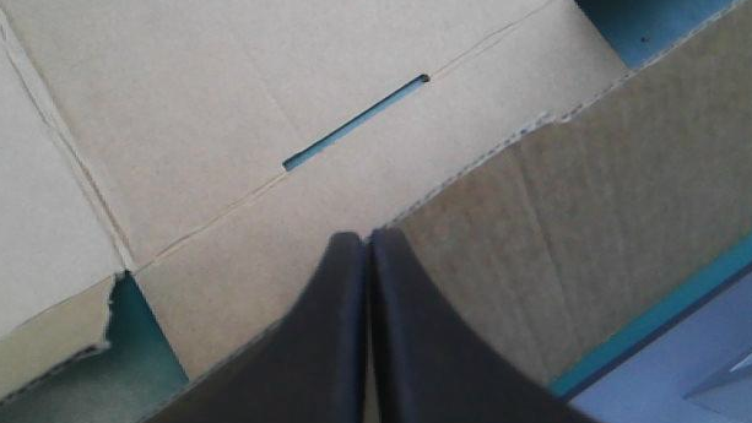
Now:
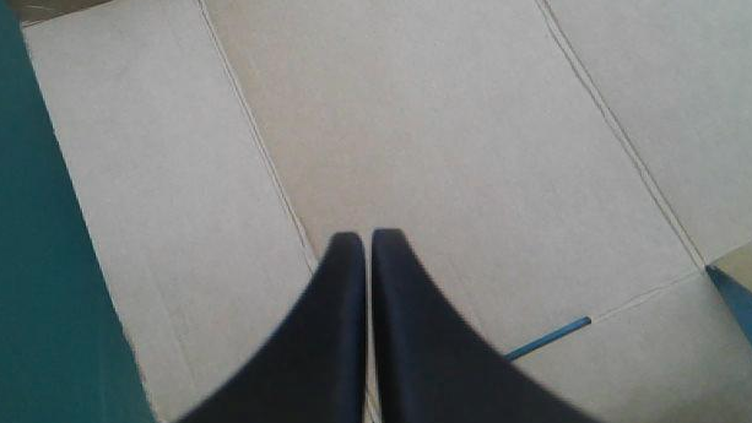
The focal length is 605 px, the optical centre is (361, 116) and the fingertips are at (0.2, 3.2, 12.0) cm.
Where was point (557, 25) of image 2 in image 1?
out of view
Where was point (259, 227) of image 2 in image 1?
out of view
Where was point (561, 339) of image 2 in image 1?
[393, 105]
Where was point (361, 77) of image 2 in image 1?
out of view
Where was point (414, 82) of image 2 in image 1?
out of view
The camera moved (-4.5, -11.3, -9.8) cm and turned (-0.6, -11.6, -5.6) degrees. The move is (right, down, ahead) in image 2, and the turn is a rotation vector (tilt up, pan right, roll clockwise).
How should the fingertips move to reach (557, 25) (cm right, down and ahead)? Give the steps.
In image 1: out of view, so can't triangulate
Depth ≈ 34.0 cm
Right of the camera = (x − centre x) × depth ÷ focal length = (557 − 361) × 34.0 ÷ 605 = 11.0 cm
Down from the camera = (y − centre y) × depth ÷ focal length = (25 − 116) × 34.0 ÷ 605 = -5.1 cm
From the fingertips = (right, down, depth) − fingertips = (11.0, -5.1, 34.0) − (0.2, 3.2, 12.0) = (10.8, -8.3, 22.0) cm
Between the fingers? no
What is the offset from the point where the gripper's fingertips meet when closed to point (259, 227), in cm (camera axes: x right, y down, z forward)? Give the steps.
In image 1: out of view, so can't triangulate
Depth ≈ 34.3 cm
Right of the camera = (x − centre x) × depth ÷ focal length = (259 − 361) × 34.3 ÷ 605 = -5.8 cm
Down from the camera = (y − centre y) × depth ÷ focal length = (227 − 116) × 34.3 ÷ 605 = 6.3 cm
From the fingertips = (right, down, depth) − fingertips = (-5.8, 6.3, 34.3) − (0.2, 3.2, 12.0) = (-6.0, 3.1, 22.3) cm
Between the fingers? no
